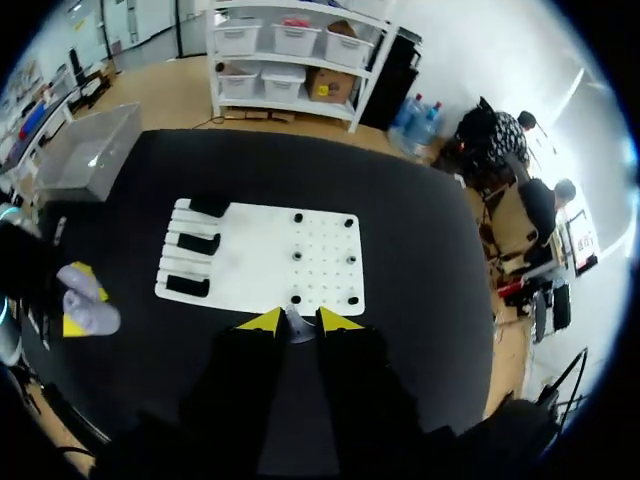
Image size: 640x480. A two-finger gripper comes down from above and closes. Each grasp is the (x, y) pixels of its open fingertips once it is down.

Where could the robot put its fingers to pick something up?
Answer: [[190, 303], [194, 273]]

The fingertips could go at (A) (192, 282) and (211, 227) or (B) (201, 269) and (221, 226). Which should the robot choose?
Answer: B

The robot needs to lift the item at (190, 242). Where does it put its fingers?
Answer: [[199, 262], [203, 233]]

